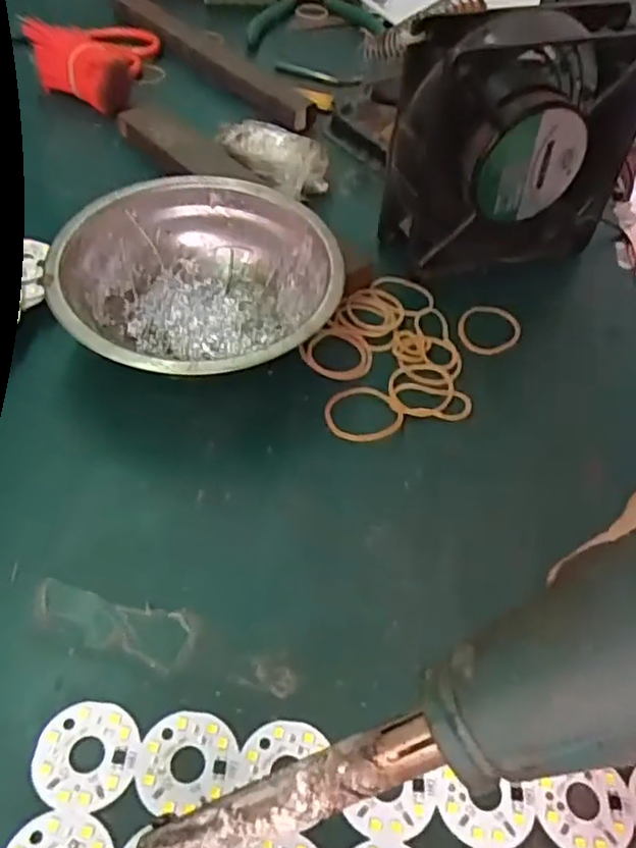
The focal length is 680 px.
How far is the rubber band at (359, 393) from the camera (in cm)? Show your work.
Endpoints: (324, 415), (404, 415)
Actual span ≈ 3.6 cm
Span in pixels = 404 - 324 = 80 px
Depth = focal length * actual span / span in pixels = 680 * 3.6 / 80 = 30.6 cm
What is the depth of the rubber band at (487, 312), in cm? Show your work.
Endpoints: (456, 331), (522, 331)
Actual span ≈ 3.3 cm
Span in pixels = 522 - 456 = 66 px
Depth = focal length * actual span / span in pixels = 680 * 3.3 / 66 = 34.0 cm
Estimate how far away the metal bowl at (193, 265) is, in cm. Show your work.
Endpoints: (43, 277), (344, 276)
Actual span ≈ 14.1 cm
Span in pixels = sqrt((344 - 43)^2 + (277 - 276)^2) = 301 px
Depth = focal length * actual span / span in pixels = 680 * 14.1 / 301 = 31.9 cm
